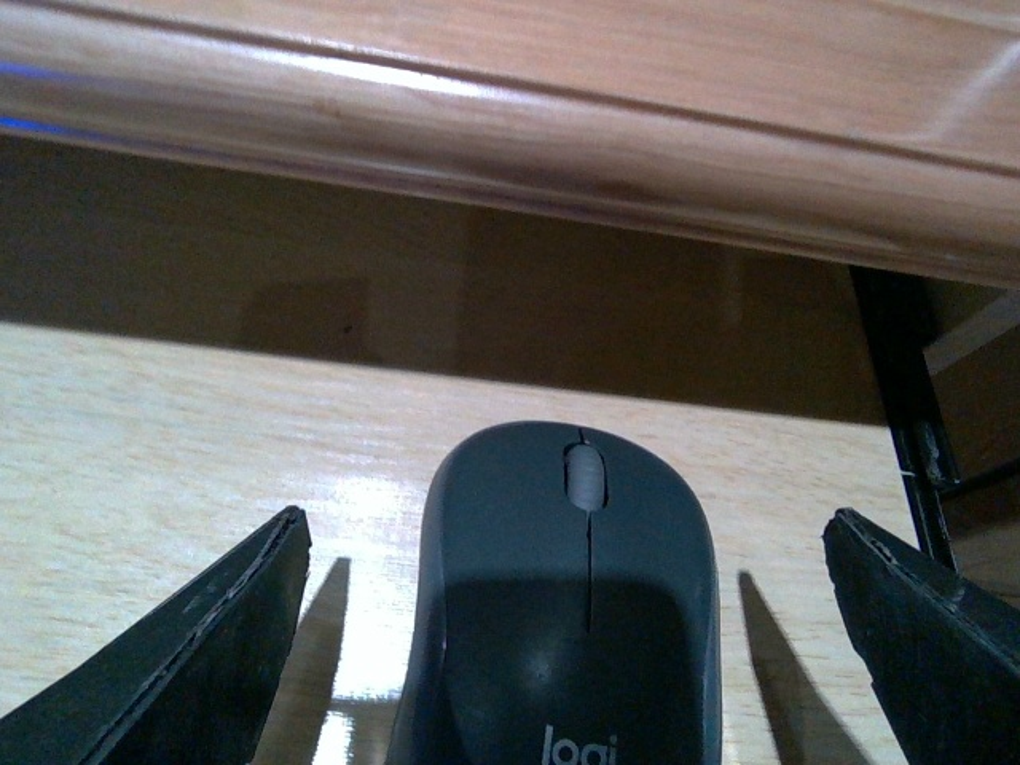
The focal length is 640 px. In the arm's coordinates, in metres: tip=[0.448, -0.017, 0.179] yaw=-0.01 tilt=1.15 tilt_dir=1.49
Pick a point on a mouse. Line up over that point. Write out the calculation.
Mouse: at (566, 606)
Where the gripper would land: (548, 552)
Gap right in the picture ≈ 0.003 m
Gap up in the picture ≈ -0.009 m
Picture right, in the arm's axes = (cos(yaw), sin(yaw)) = (cos(-0.01), sin(-0.01)) = (1.000, -0.010)
Picture up, in the arm's axes = (-sin(yaw), cos(yaw)) = (0.010, 1.000)
Move = gap right · picture right + gap up · picture up = 0.003 · (1.000, -0.010) + (-0.009) · (0.010, 1.000) = (0.003, -0.009) m
Goal = tip + move = (0.448, -0.017) + (0.003, -0.009) = (0.451, -0.026) m
Length of the move = √(0.003² + (-0.009)²) = 0.009 m
Lined up before the move (within 0.02 m)? 0.009 < 0.02, so yes
